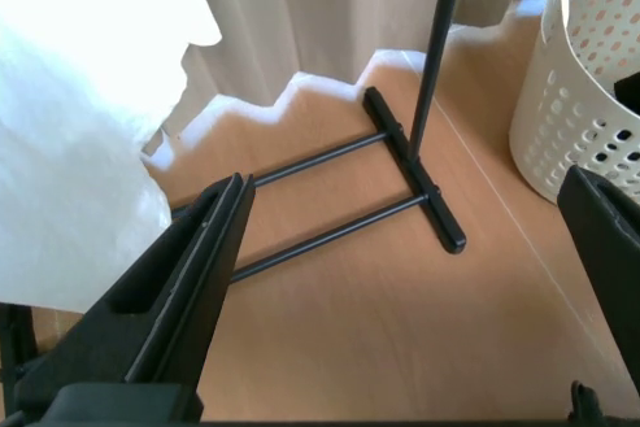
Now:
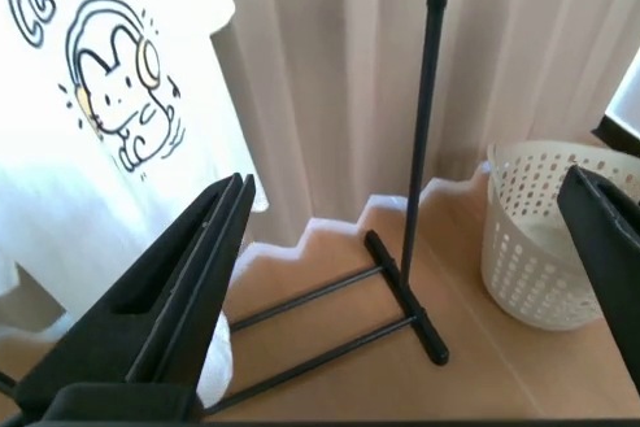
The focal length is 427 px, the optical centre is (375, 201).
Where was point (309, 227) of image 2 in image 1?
[293, 84]
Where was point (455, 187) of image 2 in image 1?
[478, 35]
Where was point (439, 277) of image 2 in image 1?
[456, 147]
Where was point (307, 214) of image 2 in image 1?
[290, 68]
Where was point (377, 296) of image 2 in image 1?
[377, 169]
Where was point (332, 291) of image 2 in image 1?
[322, 162]
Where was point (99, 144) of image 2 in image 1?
out of view
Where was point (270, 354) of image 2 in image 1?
[245, 238]
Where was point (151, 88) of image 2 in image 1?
out of view
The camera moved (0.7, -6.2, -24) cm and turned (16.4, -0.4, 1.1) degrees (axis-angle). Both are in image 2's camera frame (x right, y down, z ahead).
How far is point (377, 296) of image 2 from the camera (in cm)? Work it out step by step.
Match in image 1: (377, 169)
Lens distortion: small
Corrected for the turn = (377, 169) rotated by (-16.4, 0.4, -1.1) degrees = (381, 293)
Shift in x = 381 − 377 = 4 px, too small to triangulate
Depth ≈ 112.0 cm
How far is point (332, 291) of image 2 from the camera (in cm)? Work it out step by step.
Match in image 1: (322, 162)
Lens distortion: small
Corrected for the turn = (322, 162) rotated by (-16.4, 0.4, -1.1) degrees = (325, 286)
Shift in x = 325 − 332 = -7 px, too small to triangulate
Depth ≈ 112.0 cm
